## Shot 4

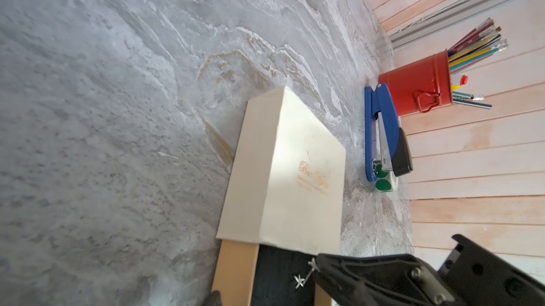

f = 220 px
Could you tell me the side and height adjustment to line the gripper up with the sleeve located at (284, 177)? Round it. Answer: Left: 0 centimeters, up: 3 centimeters.
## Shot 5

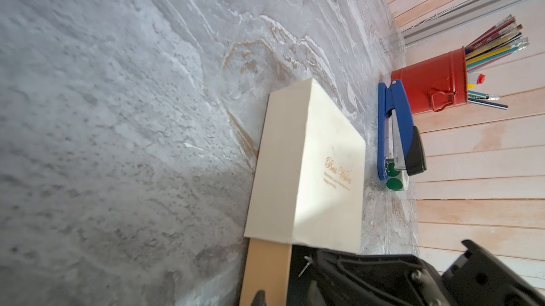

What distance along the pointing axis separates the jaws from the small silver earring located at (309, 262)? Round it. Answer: Approx. 4 centimeters.
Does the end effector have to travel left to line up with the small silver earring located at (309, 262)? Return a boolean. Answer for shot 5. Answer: False
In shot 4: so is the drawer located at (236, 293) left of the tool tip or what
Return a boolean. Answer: True
